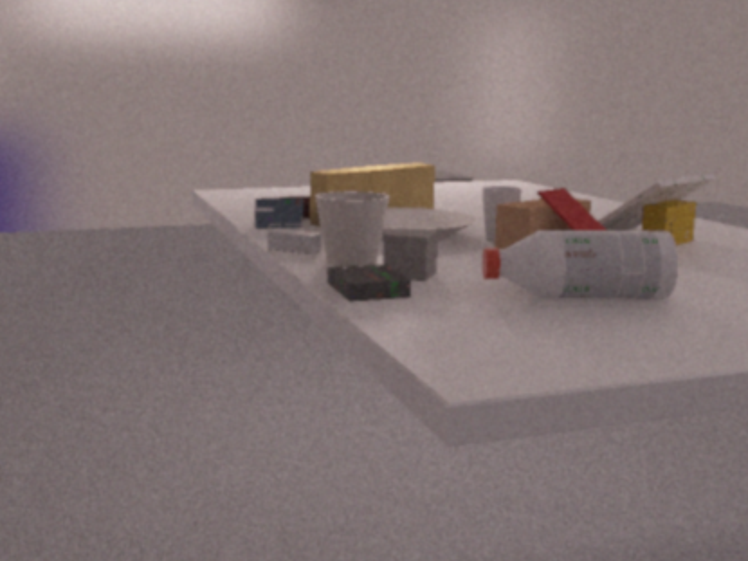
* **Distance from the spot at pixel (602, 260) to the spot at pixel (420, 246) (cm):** 18
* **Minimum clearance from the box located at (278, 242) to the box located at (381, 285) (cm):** 15
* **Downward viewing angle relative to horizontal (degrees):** 13
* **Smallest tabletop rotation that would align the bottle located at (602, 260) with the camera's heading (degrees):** 88
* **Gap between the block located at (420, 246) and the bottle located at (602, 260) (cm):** 7
